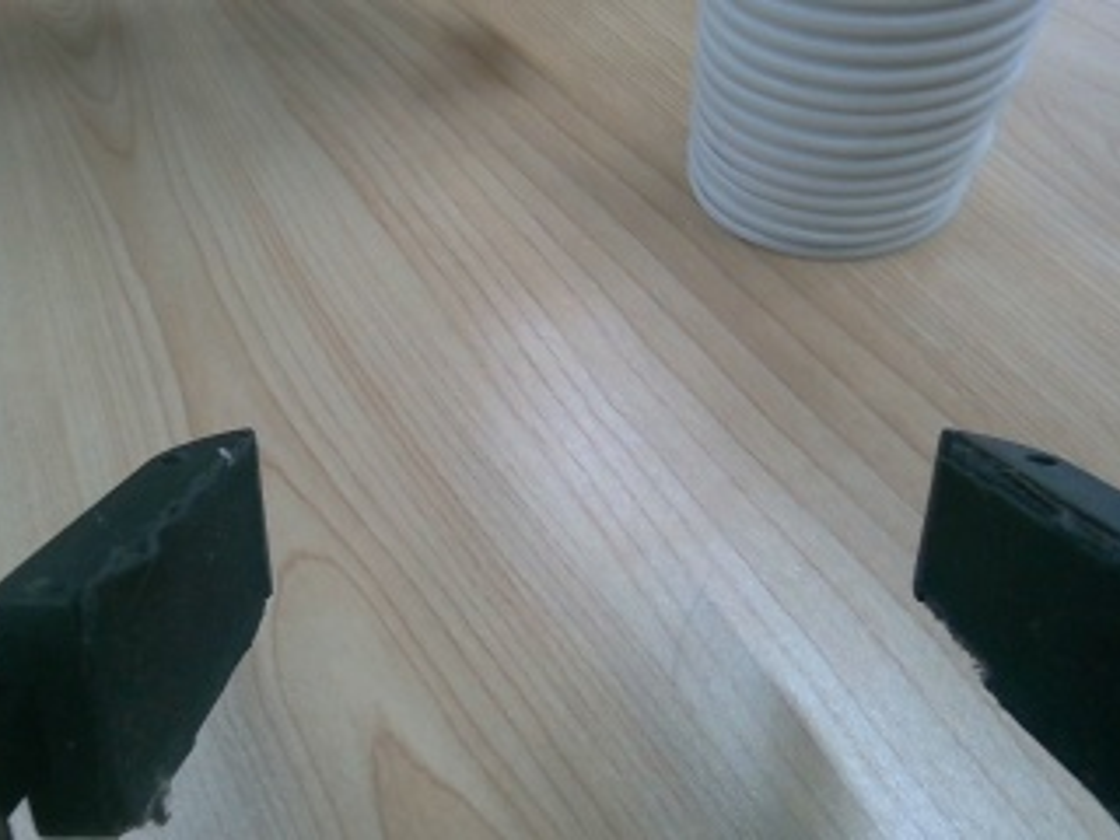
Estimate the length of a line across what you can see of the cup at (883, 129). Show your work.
Real size ≈ 6.9 cm
Endpoints: (691, 129), (995, 129)
Size in pixels = 995 - 691 = 304 px
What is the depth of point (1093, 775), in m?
0.071
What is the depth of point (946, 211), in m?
0.187
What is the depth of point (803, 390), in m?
0.168
